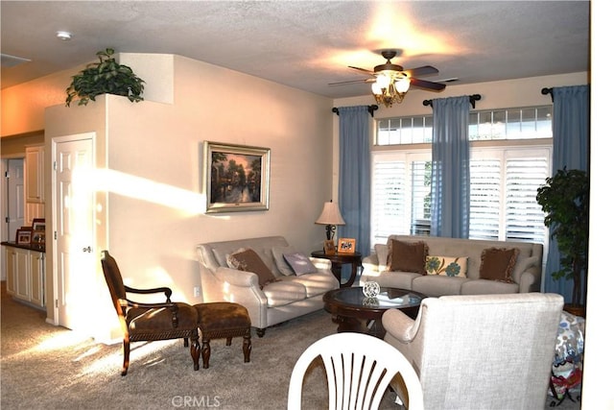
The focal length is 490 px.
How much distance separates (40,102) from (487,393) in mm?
6164

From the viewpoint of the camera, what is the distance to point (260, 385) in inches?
149

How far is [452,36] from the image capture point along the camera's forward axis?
4.58 meters

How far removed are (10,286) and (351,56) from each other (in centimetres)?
525

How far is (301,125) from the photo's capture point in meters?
7.10

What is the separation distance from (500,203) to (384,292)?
2.51 meters

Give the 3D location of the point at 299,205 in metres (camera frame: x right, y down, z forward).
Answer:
(-0.10, 0.01, 7.14)

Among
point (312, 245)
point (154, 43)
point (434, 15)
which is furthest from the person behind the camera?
point (312, 245)

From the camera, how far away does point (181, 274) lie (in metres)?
5.39

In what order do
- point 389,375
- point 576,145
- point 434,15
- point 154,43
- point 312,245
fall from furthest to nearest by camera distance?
1. point 312,245
2. point 576,145
3. point 154,43
4. point 434,15
5. point 389,375

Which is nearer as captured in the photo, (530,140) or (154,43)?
(154,43)

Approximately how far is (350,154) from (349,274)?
1.83 meters

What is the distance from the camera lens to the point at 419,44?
4.87m

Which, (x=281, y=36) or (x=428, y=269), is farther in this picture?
(x=428, y=269)

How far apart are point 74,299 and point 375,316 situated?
3100 millimetres

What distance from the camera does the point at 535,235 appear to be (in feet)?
20.5

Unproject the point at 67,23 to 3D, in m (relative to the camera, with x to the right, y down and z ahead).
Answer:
(-2.07, -1.57, 4.27)

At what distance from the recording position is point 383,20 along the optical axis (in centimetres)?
416

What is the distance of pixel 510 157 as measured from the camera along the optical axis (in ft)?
21.0

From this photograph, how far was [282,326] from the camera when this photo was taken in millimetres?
5367

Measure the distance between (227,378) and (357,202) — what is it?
409 centimetres

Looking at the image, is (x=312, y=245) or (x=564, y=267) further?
(x=312, y=245)

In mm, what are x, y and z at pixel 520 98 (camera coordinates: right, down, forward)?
(2726, -1360, 6305)
